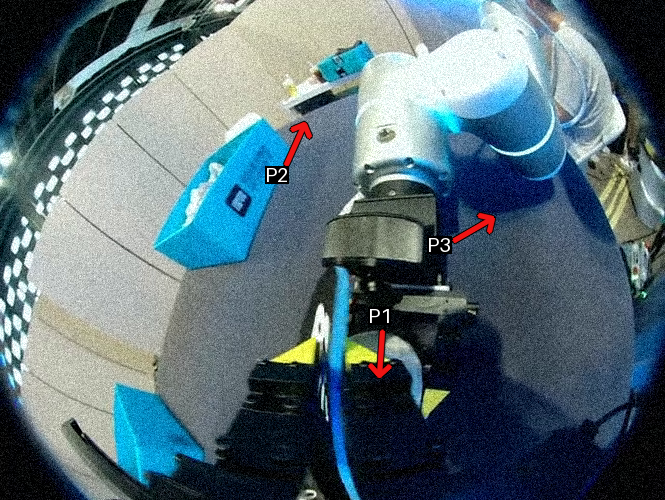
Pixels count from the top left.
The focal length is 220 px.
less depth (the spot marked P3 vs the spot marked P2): spot marked P3
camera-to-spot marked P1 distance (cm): 8
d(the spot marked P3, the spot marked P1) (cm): 25
